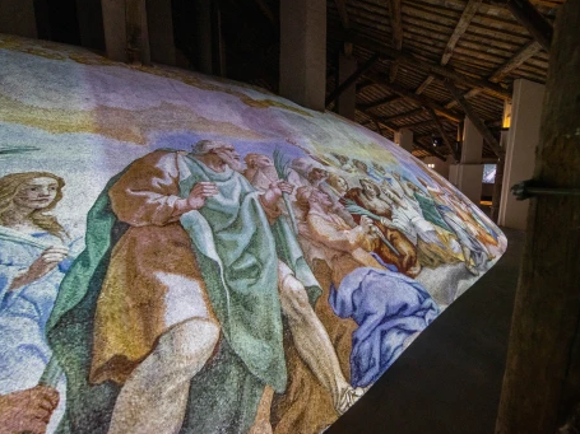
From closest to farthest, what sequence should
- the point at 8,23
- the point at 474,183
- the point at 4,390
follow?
the point at 4,390
the point at 8,23
the point at 474,183

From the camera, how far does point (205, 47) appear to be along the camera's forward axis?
9.45m

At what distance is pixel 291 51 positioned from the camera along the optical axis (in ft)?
20.8

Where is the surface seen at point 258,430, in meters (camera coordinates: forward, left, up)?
(1.86, 0.19, -1.31)

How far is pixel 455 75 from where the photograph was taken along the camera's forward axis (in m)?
7.82

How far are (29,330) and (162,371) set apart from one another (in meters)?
0.75

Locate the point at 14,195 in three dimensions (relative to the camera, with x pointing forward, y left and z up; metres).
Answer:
(2.14, 1.96, 0.16)

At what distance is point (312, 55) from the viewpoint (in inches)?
246

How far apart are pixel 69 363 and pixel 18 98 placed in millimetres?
2706

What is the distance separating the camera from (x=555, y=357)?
1.13 metres

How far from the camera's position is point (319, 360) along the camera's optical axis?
223 centimetres

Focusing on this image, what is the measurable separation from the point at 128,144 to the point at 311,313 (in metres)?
2.34

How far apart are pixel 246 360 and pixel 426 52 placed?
9.00m

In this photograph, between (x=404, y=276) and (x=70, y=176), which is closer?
(x=70, y=176)

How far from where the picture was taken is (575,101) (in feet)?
3.30

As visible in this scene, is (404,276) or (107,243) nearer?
(107,243)

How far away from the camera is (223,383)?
6.20ft

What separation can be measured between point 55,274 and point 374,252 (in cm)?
275

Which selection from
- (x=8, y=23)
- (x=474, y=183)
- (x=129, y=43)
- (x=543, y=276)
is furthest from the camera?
(x=474, y=183)

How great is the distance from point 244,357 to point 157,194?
1.51 meters

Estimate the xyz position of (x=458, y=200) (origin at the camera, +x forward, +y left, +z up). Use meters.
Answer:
(5.88, -3.47, 0.35)

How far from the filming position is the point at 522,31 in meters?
5.41

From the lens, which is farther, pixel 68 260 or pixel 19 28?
pixel 19 28
